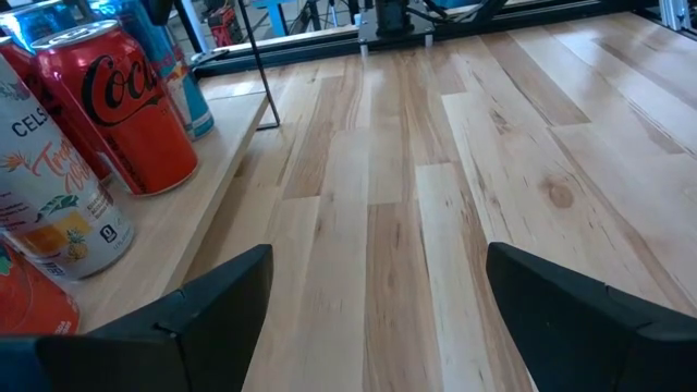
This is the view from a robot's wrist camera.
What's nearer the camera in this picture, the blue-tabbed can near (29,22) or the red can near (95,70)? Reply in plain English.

I'd say the red can.

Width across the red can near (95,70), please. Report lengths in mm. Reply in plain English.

The red can near (95,70): about 53 mm.

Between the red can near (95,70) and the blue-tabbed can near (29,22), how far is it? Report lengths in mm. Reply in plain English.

It's about 134 mm.

